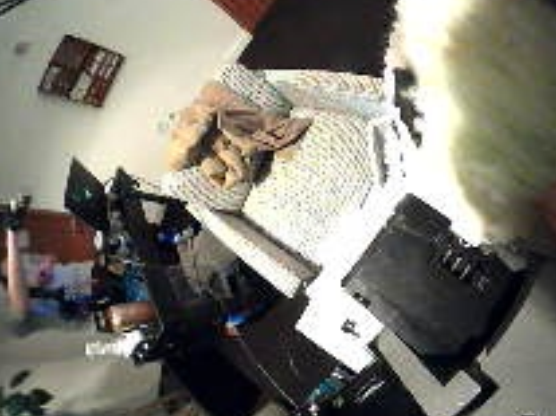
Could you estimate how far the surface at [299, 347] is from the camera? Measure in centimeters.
102.1 centimetres
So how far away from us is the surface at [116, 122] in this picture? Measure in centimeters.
156.5 centimetres
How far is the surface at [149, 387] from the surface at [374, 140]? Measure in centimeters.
244.2 centimetres
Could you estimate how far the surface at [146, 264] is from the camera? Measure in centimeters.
65.1 centimetres
